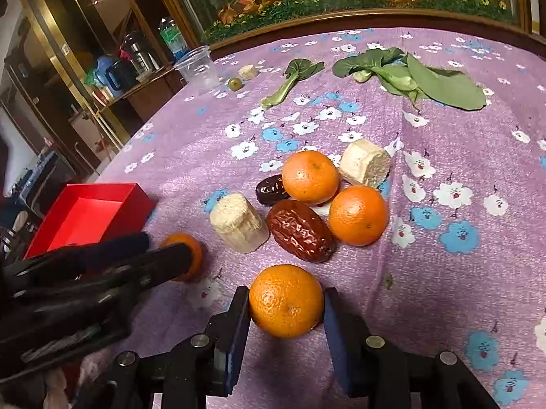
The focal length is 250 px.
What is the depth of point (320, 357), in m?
0.111
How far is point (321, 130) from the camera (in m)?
0.215
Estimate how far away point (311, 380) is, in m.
0.105
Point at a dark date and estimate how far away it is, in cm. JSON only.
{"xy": [270, 189], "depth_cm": 17.1}
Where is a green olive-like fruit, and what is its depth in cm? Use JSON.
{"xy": [235, 84], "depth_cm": 34.9}
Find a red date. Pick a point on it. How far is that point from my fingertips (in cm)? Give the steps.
Where the fingertips would meet: pixel (286, 297), depth: about 12.9 cm
Red date: pixel (301, 230), depth: about 13.5 cm
Forward = object depth - fingertip depth = 13.5 - 12.9 = 0.6 cm
Right of the fingertips: about 0.8 cm
Down from the fingertips: about -3.6 cm
Total distance = sqrt(forward^2 + right^2 + down^2) = sqrt(0.6^2 + 0.8^2 + (-3.6)^2) = 3.7 cm
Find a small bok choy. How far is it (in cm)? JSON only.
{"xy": [290, 81], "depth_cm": 29.7}
